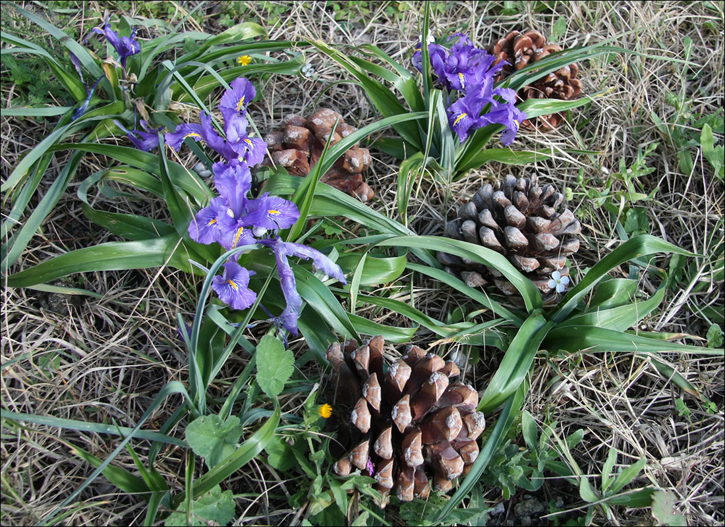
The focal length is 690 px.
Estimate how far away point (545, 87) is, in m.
0.593
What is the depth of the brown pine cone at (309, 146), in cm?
53.1
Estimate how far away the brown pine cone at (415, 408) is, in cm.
42.3
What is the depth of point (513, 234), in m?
0.504
